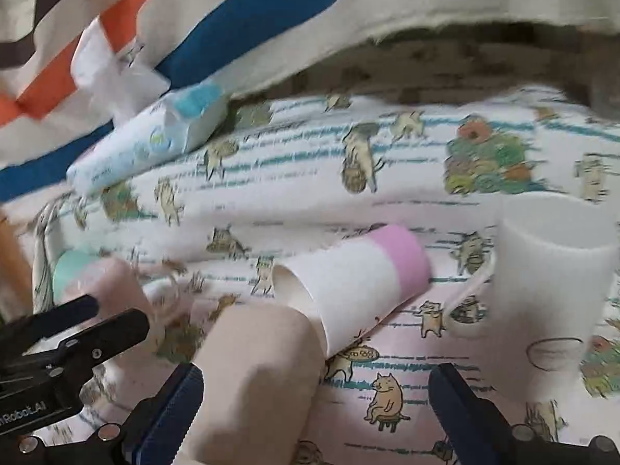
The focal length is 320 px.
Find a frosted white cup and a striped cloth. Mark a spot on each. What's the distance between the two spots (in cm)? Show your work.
Frosted white cup: pixel (347, 287), depth ≈ 21.0 cm
Striped cloth: pixel (179, 19), depth ≈ 24.2 cm
Difference in the image plane ≈ 33.8 cm
Depth difference = 24.2 - 21.0 = 3.2 cm
Total distance = √(difference in the image plane² + depth difference²) = √(33.8² + 3.2²) = 34.0 cm
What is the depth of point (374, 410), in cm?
19.4
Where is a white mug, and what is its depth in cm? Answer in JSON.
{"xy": [552, 263], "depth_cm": 11.7}
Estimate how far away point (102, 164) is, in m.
0.287
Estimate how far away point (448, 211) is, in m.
0.238
